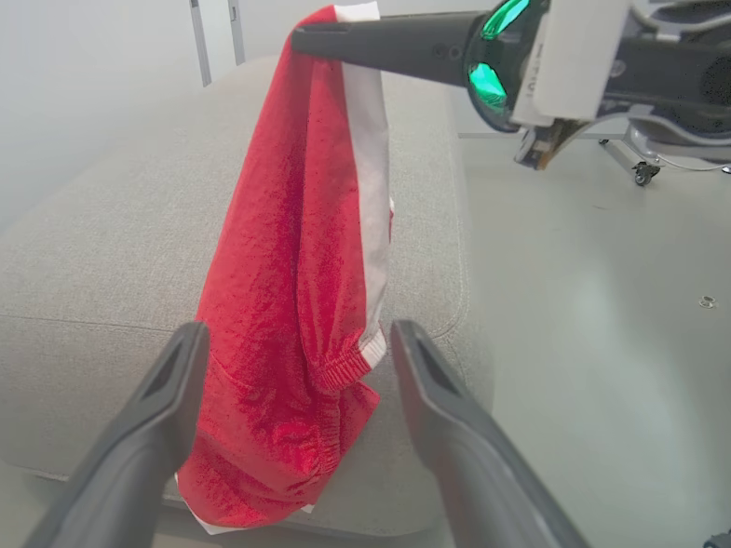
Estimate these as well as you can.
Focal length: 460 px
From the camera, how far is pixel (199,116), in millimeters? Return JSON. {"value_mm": 690}
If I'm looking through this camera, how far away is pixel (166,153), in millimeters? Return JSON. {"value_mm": 577}
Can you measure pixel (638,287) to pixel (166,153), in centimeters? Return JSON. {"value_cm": 92.3}
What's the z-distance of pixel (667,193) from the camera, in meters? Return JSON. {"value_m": 1.343}
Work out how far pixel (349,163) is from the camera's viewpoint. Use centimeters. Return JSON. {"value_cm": 21.6}
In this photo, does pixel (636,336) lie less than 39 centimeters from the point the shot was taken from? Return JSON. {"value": false}
